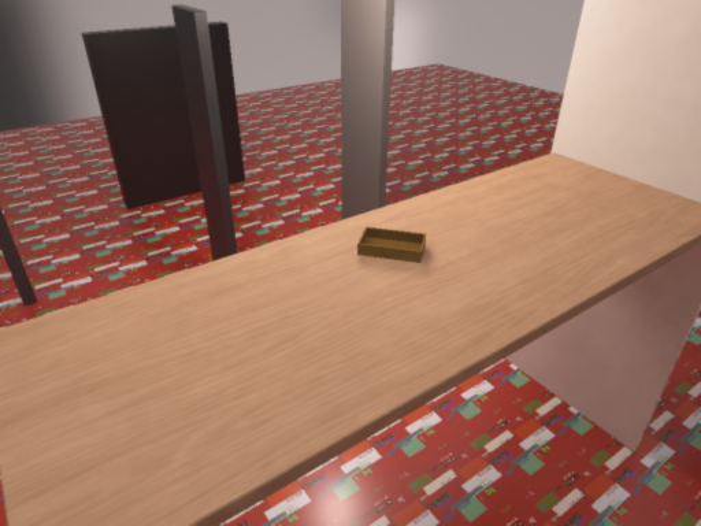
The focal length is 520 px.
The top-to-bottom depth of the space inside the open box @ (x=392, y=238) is 23 mm.
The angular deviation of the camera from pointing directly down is 58 degrees.
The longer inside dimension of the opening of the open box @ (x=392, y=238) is 124 mm.
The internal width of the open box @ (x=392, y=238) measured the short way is 70 mm.
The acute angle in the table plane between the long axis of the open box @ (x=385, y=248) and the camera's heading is 76 degrees.
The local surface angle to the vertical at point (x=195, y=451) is 90 degrees.
